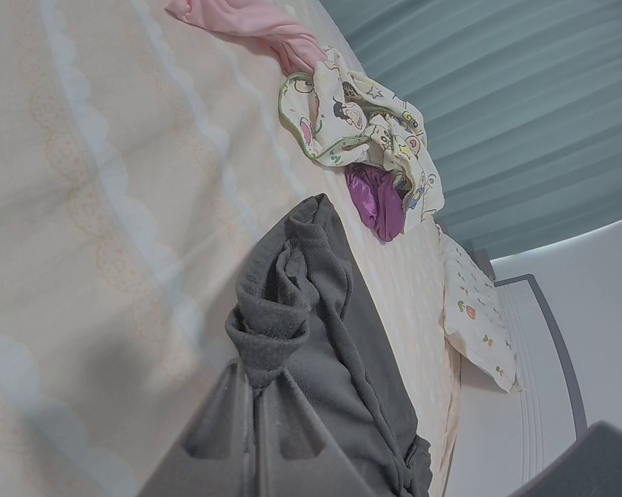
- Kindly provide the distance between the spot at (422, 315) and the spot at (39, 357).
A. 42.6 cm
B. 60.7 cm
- B
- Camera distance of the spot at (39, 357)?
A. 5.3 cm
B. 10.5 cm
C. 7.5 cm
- A
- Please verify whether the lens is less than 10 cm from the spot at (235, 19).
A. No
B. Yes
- A
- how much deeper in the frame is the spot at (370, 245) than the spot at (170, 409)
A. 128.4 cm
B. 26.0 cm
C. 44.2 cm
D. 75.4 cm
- B
